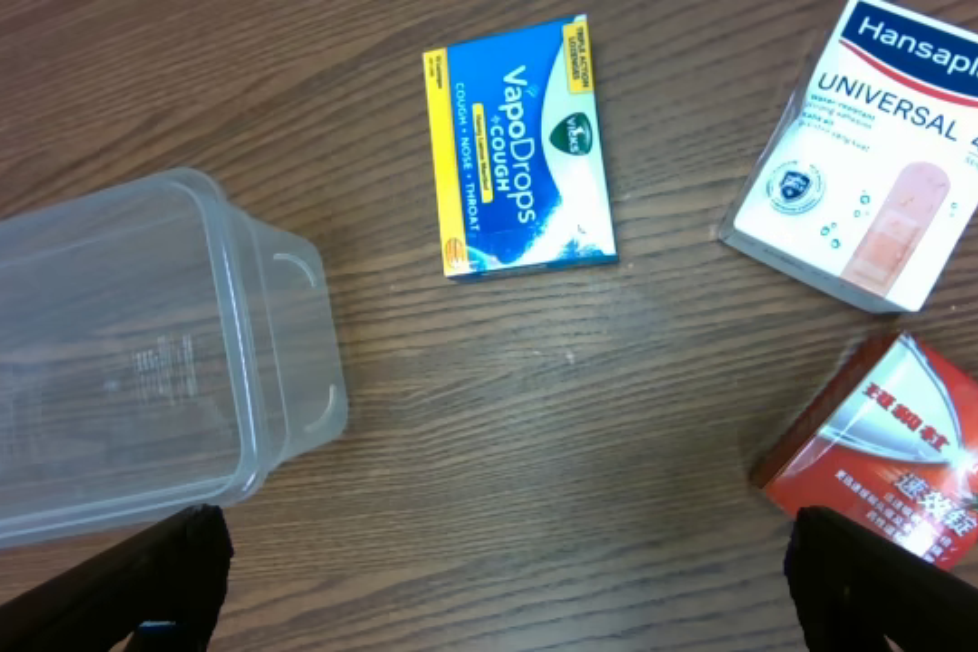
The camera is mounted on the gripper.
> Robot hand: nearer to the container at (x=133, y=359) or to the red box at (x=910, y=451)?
The red box
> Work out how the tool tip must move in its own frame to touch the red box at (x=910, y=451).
Right by 0.160 m; down by 0.070 m; forward by 0.117 m
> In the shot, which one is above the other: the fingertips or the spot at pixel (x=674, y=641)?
The fingertips
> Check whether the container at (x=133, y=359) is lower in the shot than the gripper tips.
No
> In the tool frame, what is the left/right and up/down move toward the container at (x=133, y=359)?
Left by 0.219 m; down by 0.091 m
